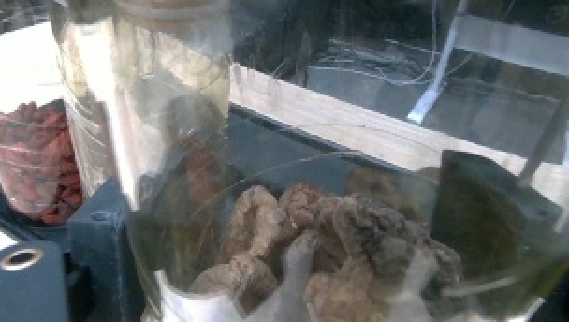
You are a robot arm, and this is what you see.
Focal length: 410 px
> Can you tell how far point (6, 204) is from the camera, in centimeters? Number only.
24.7
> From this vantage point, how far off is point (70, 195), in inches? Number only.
9.1
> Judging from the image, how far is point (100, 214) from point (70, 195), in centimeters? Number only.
18.7
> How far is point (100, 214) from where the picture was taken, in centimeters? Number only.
7.0
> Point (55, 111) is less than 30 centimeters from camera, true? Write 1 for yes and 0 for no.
1
